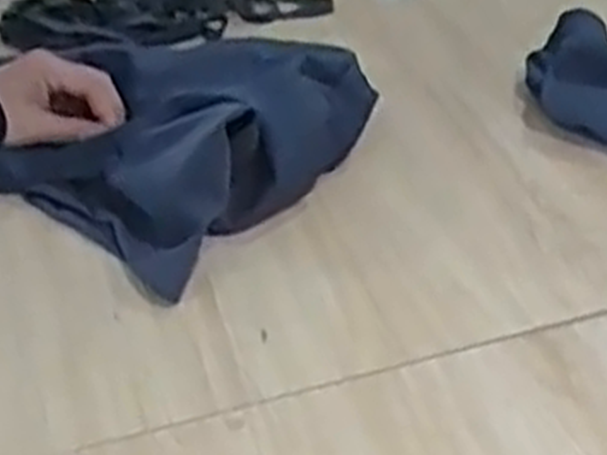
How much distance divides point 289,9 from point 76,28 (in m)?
0.221

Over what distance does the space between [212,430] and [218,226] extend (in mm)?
212

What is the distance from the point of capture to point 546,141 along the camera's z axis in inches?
38.71

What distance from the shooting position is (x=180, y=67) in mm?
1071

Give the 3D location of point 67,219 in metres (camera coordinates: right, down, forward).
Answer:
(-0.186, -0.006, 0.948)

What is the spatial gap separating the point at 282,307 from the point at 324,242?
0.080 metres

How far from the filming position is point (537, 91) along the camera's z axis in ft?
3.252

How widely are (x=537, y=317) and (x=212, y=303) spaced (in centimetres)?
23.2

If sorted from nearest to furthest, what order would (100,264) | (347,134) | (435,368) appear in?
(435,368) → (100,264) → (347,134)

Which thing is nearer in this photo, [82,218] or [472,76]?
[82,218]

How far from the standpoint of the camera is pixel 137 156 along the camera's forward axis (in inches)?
36.49

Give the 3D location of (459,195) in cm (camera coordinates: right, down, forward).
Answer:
(12.4, -2.5, 93.0)

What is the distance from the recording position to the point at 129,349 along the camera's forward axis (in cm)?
82.5

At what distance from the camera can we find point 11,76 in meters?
0.978

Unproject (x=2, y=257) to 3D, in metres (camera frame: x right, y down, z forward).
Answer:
(-0.227, 0.023, 0.912)

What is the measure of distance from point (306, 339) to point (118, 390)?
0.129m

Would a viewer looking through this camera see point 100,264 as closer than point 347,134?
Yes

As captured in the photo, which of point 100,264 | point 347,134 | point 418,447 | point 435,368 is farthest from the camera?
point 347,134

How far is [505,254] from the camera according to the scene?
2.852 ft

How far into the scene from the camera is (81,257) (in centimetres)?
89.3

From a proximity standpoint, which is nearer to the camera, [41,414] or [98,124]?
[41,414]

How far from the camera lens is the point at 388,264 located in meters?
0.873

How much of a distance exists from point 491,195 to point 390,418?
0.845 ft
